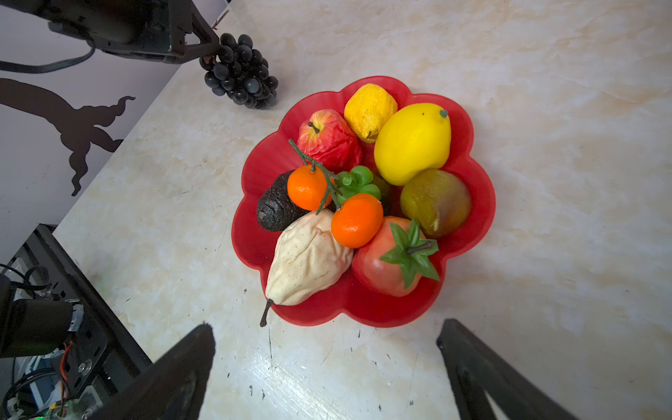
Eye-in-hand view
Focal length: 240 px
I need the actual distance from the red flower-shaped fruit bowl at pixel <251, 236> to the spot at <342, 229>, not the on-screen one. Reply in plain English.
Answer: Between the red flower-shaped fruit bowl at pixel <251, 236> and the spot at <342, 229>, the distance is 12.4 centimeters.
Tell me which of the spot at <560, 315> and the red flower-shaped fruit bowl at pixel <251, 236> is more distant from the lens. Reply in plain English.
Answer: Of the two, the spot at <560, 315> and the red flower-shaped fruit bowl at pixel <251, 236>, the farther is the red flower-shaped fruit bowl at pixel <251, 236>.
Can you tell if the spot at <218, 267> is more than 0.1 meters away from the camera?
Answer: Yes
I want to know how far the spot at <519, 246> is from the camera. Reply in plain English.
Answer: The depth of the spot at <519, 246> is 20.7 centimeters.
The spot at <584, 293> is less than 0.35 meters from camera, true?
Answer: Yes
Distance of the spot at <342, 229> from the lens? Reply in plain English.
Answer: The depth of the spot at <342, 229> is 17.7 centimeters.
